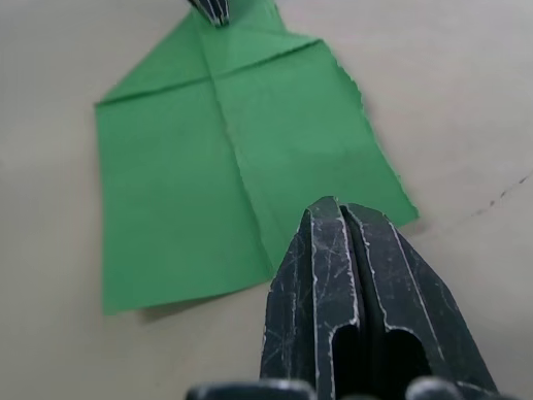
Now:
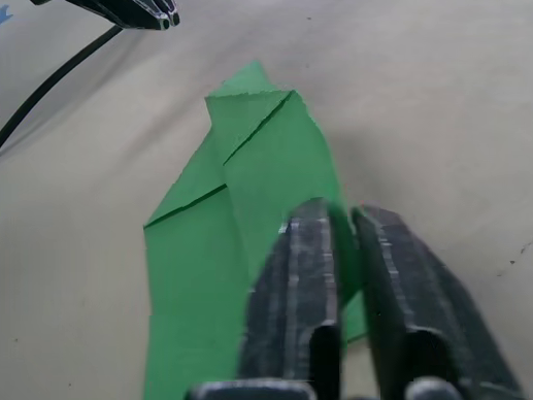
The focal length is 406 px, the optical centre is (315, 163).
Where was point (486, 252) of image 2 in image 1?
[467, 190]
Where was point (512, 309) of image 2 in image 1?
[485, 247]
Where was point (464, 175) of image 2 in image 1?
[456, 114]
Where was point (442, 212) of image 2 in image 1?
[430, 145]
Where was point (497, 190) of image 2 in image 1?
[487, 134]
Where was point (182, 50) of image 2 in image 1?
out of view
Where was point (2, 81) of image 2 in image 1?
out of view
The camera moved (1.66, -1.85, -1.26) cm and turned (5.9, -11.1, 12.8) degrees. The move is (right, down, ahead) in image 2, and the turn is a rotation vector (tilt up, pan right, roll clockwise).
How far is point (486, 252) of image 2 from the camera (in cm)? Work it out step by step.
Same point in image 1: (467, 190)
Lens distortion: small
Without the rotation = (467, 190) rotated by (-5.9, 11.1, -12.8) degrees = (574, 189)
Parallax in x = 574 − 486 = 88 px
Pixels from centre = 574 − 315 = 259 px
Depth = (focal length × move right − pixels from centre × move ahead) / parallax = (406 × 1.66 − 259 × (-1.26)) / 88 = (673.96 − (-326.34)) / 88 = 1000.3 / 88 = 11.4 cm
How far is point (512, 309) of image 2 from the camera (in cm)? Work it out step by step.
Same point in image 1: (485, 247)
Lens distortion: small
Without the rotation = (485, 247) rotated by (-5.9, 11.1, -12.8) degrees = (614, 248)
Parallax in x = 614 − 512 = 102 px
Pixels from centre = 614 − 315 = 299 px
Depth = (focal length × move right − pixels from centre × move ahead) / parallax = (406 × 1.66 − 299 × (-1.26)) / 102 = (673.96 − (-376.74)) / 102 = 1050.7 / 102 = 10.3 cm
